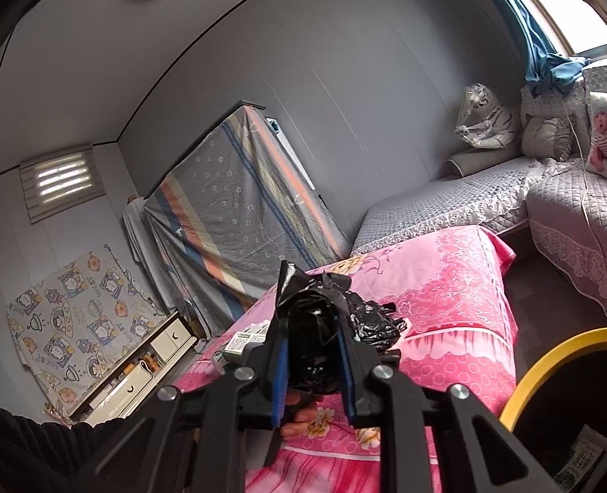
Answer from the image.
- Do you think point (370,81) or point (453,355) is closer to the camera?
Options: point (453,355) | point (370,81)
- point (453,355)
- Need depth of point (365,204) from the camera.
Options: 1.38 m | 3.06 m | 2.06 m
- 2.06 m
- What's nearer the camera in this picture, point (113,388) or point (471,234)?
Options: point (471,234) | point (113,388)
- point (471,234)
- the depth at point (443,159)?
Options: 1.71 m | 1.10 m
- 1.71 m
